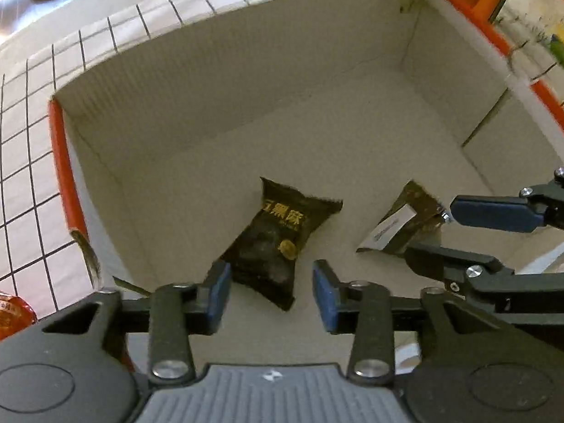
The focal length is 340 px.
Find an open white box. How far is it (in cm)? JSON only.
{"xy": [256, 33], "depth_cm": 19.7}
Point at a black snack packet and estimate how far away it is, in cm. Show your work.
Pixel: (277, 239)
Edge pixels: (252, 288), (301, 192)
Apparent size = sqrt((301 - 252)^2 + (288 - 192)^2) = 108 px
Actual size: about 6.8 cm
Distance from the camera = focal length * actual size / apparent size = 340 * 6.8 / 108 = 21.4 cm
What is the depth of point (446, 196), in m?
0.24
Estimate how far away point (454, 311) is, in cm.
8.1
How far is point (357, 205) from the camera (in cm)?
23.9
